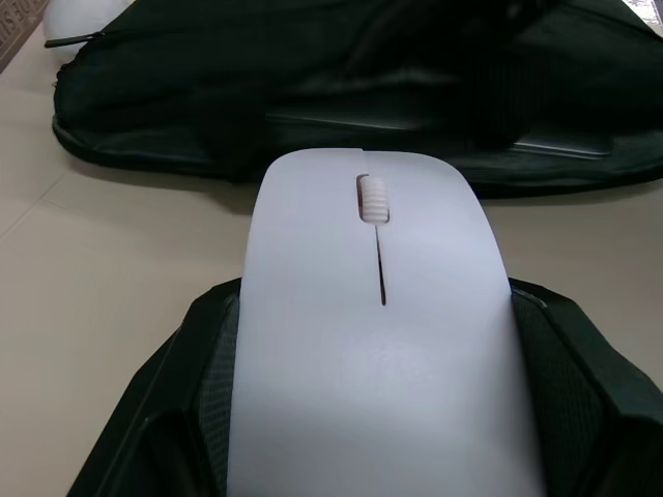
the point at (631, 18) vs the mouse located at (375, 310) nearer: the mouse located at (375, 310)
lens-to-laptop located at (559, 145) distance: 203 millimeters
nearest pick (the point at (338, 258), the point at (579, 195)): the point at (338, 258)
